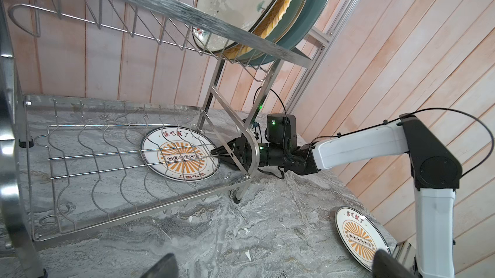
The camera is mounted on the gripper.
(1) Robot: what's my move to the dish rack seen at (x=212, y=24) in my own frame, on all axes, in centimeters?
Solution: 5.0 to the left, 10.2 up and 13.4 forward
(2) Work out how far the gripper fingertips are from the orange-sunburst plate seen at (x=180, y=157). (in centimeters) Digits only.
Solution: 44.6
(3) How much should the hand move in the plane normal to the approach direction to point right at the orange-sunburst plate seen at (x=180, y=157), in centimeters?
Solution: 22.3 to the left and 14.0 down
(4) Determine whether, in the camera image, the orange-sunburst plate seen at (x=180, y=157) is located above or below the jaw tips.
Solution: above
